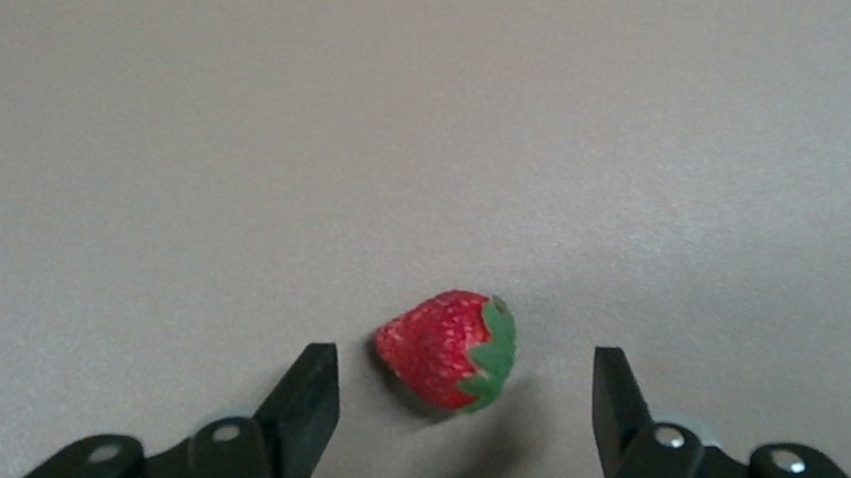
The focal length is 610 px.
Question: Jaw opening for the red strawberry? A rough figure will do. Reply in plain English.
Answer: Something like 0.03 m.

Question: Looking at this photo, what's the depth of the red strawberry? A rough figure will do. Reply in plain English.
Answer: Close to 0.15 m.

